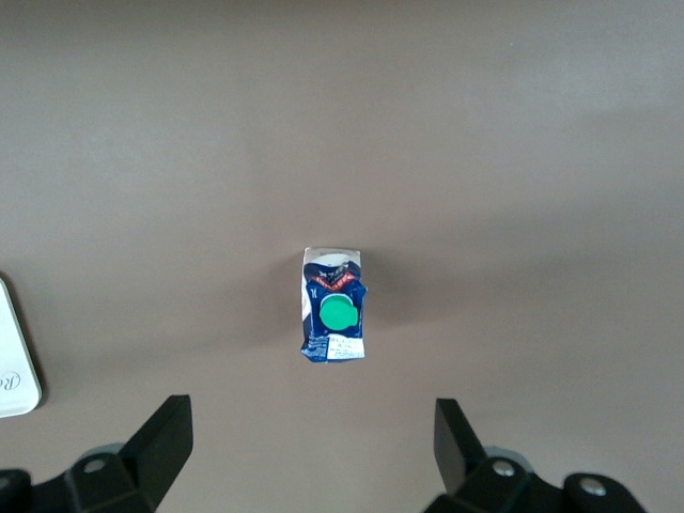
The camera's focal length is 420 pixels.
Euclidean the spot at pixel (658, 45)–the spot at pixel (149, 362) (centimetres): 80.9
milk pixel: (332, 309)
